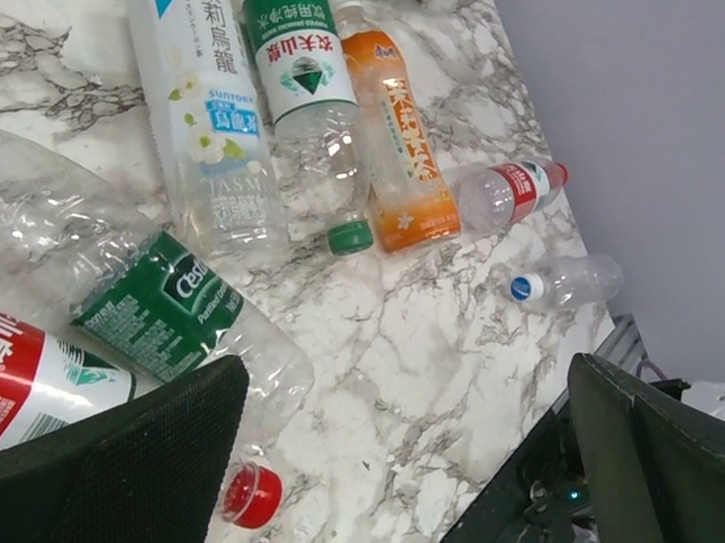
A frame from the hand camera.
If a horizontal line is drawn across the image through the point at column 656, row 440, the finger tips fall above it.
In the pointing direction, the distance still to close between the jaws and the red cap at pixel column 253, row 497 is 1 inch.
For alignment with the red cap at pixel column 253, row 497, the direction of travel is left.
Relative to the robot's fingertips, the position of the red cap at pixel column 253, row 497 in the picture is lower.
